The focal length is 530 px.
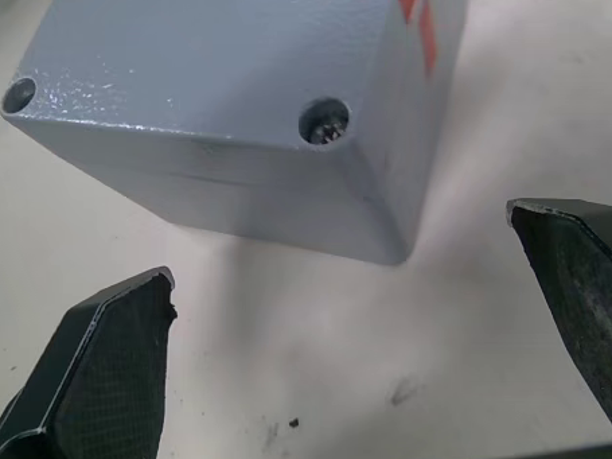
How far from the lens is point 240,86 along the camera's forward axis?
87 mm

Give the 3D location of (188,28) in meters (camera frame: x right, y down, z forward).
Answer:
(-0.021, -0.036, 0.094)

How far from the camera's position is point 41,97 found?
99 mm

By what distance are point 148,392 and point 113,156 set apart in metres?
0.049

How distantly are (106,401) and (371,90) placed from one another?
0.196 feet

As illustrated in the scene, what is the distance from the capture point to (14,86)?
0.102 metres

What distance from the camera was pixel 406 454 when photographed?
0.351ft

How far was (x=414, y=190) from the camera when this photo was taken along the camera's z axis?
0.114 metres

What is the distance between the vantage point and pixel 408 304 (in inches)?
4.67

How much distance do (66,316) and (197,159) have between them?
0.035m

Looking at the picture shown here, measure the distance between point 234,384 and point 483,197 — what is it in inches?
2.82

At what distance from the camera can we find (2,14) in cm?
22.8

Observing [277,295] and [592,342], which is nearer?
[592,342]

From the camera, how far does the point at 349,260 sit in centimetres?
12.7

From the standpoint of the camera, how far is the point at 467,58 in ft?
0.438

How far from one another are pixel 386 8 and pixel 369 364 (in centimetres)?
7.3

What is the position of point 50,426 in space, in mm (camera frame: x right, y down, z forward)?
(-30, 23, 63)

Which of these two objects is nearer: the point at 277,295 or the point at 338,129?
the point at 338,129

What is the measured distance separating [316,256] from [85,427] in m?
0.072

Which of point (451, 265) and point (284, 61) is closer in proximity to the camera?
point (284, 61)

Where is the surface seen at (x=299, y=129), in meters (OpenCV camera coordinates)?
(-0.001, -0.015, 0.080)
